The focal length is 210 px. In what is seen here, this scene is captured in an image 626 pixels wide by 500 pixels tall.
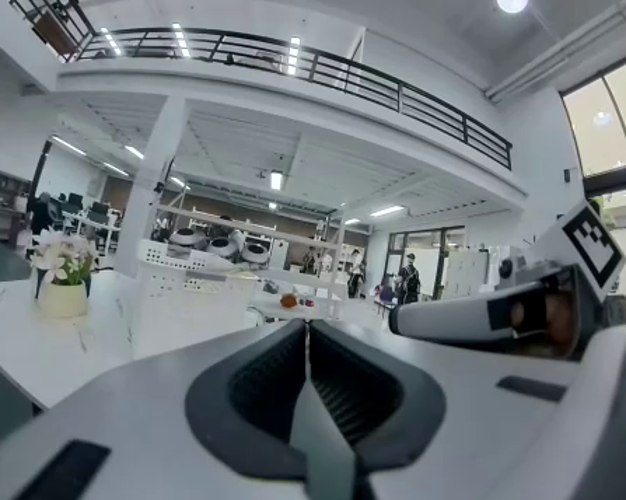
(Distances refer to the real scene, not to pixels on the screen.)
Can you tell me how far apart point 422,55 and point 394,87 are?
1.410 m

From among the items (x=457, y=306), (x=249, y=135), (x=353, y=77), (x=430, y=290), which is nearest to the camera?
(x=457, y=306)

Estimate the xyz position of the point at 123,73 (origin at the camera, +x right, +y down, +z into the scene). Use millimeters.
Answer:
(-2354, -2111, 1480)

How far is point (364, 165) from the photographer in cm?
334.4

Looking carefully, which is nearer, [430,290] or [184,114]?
[184,114]

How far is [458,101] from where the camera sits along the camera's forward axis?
287.6 cm

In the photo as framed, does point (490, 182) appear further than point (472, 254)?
No

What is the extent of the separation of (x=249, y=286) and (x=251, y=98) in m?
2.265

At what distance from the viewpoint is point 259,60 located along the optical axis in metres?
2.118

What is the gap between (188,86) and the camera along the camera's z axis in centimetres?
169.8

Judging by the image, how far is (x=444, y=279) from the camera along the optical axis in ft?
16.252

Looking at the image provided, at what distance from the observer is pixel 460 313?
122 millimetres

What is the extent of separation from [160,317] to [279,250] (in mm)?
6817

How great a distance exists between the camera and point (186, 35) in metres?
1.833

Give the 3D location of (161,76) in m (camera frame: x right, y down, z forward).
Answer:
(-1.768, -1.978, 1.611)

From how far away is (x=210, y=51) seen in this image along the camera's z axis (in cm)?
188.1

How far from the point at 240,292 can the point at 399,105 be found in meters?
3.209

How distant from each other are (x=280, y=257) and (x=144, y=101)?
5.808 m

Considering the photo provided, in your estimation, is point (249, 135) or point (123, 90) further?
point (249, 135)

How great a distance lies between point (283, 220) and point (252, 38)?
18.096ft

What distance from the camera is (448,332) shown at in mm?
125

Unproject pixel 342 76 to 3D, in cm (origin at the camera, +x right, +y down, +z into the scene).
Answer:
(44.5, -237.9, 233.5)

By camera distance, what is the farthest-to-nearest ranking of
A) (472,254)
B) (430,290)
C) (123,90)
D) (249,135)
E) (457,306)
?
(430,290)
(472,254)
(249,135)
(123,90)
(457,306)
